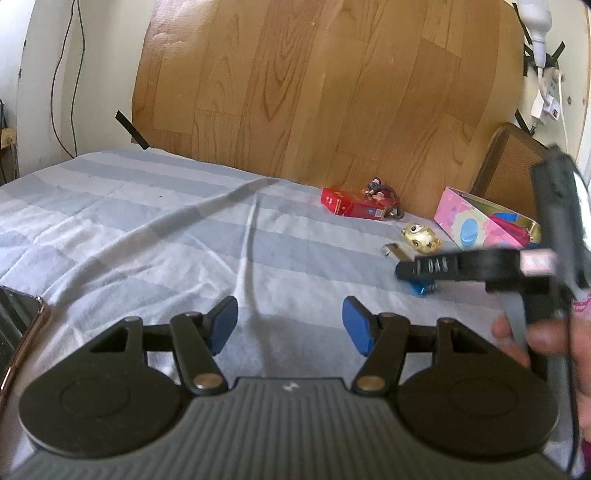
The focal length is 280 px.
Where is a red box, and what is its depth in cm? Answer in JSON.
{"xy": [345, 204], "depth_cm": 36.9}
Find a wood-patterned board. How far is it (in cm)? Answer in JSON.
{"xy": [339, 94], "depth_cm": 40.7}
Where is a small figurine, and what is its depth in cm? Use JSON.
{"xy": [421, 237], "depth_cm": 31.5}
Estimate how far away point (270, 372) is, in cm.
13.8
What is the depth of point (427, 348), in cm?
8.5
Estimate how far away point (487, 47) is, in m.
0.326
